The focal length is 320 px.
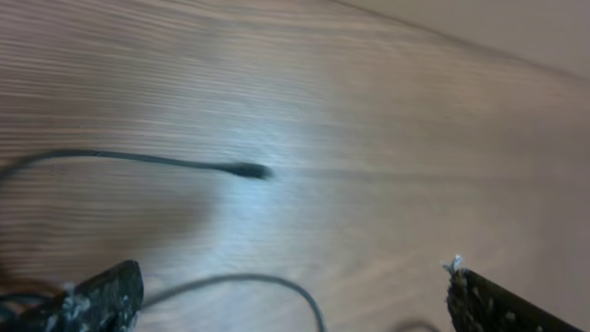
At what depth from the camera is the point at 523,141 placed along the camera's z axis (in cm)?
42.7

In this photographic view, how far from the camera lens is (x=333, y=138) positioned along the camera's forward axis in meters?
0.31

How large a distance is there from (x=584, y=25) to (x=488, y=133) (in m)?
0.15

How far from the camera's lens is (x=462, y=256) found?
37.5cm

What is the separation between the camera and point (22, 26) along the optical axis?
0.21 m

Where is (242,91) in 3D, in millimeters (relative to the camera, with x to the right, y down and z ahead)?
(-45, -64, 272)

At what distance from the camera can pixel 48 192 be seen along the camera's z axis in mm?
216

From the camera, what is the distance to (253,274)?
10.70 inches

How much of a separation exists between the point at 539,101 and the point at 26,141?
585 mm

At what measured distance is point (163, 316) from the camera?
0.24 meters

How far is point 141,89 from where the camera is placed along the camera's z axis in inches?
9.48

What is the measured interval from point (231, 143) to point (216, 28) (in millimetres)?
97

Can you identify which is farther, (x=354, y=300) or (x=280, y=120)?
(x=354, y=300)

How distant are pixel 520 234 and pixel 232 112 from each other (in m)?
0.42

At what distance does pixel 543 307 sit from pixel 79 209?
22.72 inches

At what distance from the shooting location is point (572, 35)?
0.36 m

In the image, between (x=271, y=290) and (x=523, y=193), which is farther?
(x=523, y=193)

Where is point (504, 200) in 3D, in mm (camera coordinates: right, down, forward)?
(277, 46, 407)

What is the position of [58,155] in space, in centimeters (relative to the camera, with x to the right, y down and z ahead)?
(-16.4, -0.7, 21.9)

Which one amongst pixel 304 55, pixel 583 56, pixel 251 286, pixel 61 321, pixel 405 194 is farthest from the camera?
pixel 583 56

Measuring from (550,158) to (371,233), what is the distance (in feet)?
1.10

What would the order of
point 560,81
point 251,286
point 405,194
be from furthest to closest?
point 560,81 → point 405,194 → point 251,286

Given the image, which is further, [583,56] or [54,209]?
[583,56]
